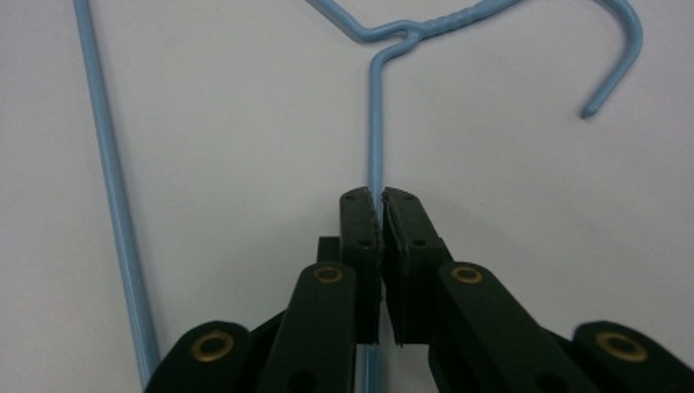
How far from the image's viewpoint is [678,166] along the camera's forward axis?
0.12 meters

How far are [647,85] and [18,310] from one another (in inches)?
8.69

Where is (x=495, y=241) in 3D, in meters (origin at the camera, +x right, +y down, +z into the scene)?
(0.046, 0.014, 0.110)

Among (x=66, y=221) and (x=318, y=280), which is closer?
(x=318, y=280)

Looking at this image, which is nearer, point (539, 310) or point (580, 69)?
point (539, 310)

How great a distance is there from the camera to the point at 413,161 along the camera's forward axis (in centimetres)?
12.0

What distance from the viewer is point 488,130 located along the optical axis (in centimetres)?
12.3

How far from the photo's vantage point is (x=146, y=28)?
0.461ft

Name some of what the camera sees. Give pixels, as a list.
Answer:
- hanger (375, 123)

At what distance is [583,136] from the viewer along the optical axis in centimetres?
12.1

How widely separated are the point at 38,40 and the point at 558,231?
8.03 inches

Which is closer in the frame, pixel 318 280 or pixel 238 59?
pixel 318 280

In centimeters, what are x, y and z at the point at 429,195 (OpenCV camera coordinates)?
(2.7, 0.0, 11.6)

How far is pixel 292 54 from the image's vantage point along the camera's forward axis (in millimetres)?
135

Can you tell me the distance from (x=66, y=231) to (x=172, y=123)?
0.161 feet

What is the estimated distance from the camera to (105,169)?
0.395 ft

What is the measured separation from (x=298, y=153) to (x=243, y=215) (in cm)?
2.8

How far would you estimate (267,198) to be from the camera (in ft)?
0.38
